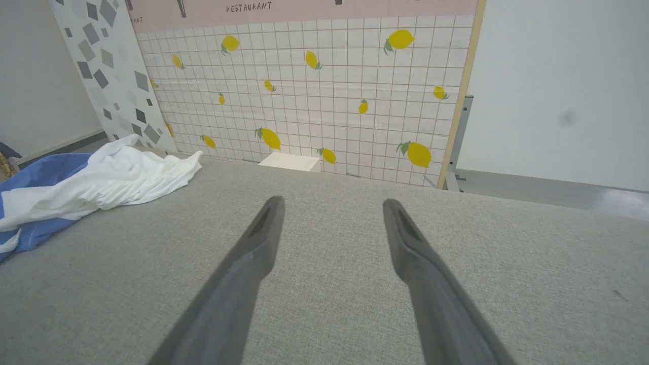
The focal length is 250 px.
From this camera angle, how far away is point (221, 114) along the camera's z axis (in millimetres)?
1026

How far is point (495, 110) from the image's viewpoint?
84.2 cm

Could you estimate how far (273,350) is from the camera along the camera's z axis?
0.195 metres

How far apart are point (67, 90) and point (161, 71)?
0.988 metres

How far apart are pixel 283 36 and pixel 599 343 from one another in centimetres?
91.9

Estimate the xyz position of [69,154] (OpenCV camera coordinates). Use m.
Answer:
(-0.470, -0.051, 0.439)

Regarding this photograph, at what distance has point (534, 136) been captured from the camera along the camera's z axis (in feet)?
2.754

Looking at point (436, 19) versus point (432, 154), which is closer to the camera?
point (436, 19)

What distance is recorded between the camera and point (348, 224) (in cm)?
31.8

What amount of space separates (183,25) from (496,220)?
1110 mm

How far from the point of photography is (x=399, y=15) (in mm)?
659

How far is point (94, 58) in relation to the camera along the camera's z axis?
109.9cm

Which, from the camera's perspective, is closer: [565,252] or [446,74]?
[565,252]

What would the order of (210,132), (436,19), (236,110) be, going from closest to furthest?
(436,19) < (236,110) < (210,132)

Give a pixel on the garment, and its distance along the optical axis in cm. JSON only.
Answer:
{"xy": [106, 178], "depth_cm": 39.1}

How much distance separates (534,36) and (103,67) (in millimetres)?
1698

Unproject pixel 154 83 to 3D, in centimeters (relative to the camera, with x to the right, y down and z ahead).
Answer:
(-73.7, -42.9, 106.0)

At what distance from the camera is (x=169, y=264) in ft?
0.896
